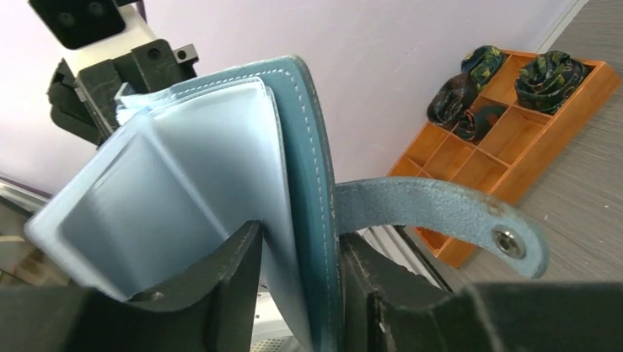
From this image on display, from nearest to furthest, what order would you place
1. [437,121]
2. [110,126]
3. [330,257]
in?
1. [330,257]
2. [110,126]
3. [437,121]

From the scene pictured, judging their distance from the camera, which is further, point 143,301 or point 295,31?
point 295,31

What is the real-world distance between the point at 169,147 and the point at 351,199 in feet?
0.245

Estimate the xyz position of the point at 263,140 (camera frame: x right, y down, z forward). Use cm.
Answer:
(-1.6, -1.2, 12.5)

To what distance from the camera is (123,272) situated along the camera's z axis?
12.7 centimetres

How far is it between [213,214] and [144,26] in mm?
162

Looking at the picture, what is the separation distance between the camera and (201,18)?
1.975 ft

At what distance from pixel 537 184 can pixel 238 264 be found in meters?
0.555

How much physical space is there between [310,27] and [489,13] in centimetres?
34.2

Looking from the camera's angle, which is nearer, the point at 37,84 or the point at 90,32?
the point at 90,32

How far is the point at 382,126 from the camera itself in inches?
29.25

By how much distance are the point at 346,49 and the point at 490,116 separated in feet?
0.891

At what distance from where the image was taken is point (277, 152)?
122mm

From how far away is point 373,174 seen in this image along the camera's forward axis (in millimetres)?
782

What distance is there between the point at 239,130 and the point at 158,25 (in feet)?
1.848

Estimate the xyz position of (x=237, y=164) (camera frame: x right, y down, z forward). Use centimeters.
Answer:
(-2.8, -0.4, 13.6)

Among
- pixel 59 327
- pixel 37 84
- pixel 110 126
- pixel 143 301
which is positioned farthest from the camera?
pixel 37 84

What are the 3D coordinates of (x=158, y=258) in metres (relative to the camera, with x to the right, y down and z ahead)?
(-0.059, 0.032, 0.138)

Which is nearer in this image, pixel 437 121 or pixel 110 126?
pixel 110 126

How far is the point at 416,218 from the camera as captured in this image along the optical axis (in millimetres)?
137

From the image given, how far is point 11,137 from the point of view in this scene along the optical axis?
60.6 cm

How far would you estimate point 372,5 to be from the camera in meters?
0.647

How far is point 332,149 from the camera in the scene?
74.1cm
